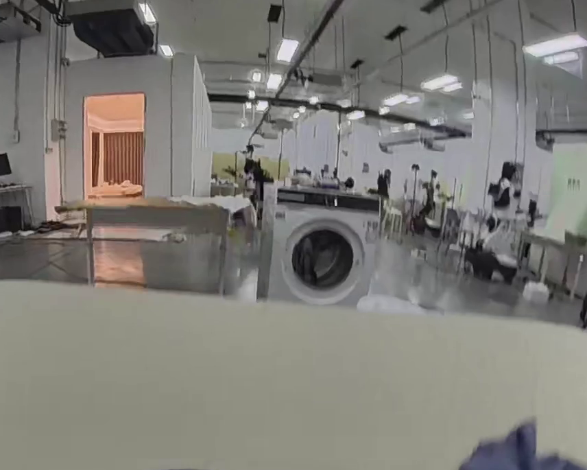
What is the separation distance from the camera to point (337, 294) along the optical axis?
87.70 inches

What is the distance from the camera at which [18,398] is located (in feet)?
1.31

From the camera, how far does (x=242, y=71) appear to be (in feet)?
28.23

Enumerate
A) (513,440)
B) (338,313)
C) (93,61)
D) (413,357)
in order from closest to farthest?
(513,440), (413,357), (338,313), (93,61)

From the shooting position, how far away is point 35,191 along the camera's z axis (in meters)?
5.53

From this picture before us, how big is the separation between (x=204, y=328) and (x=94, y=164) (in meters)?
6.97

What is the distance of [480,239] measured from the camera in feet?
17.00

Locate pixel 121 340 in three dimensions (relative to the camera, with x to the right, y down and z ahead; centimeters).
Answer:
(-31.1, 18.9, 64.0)

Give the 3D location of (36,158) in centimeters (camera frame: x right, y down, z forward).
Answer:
(-412.3, -151.0, 547.5)

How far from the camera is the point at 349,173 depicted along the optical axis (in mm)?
8486

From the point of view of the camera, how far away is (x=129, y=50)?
6.06 m

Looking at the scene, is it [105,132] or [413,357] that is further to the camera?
[105,132]

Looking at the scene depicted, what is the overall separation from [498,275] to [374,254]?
361.1 centimetres

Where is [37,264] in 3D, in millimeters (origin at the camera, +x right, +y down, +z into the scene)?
(-2589, 204, 3372)

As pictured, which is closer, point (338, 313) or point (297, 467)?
point (297, 467)

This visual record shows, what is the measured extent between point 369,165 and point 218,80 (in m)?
3.80

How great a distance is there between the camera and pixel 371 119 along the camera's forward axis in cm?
849.0

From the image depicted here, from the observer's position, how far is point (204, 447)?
39.3cm

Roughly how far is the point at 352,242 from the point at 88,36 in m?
5.46

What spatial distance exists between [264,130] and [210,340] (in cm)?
773.8

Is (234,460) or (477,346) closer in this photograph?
(234,460)

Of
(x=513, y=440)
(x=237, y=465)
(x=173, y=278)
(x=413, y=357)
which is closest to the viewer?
(x=237, y=465)

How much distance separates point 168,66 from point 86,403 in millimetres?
7100
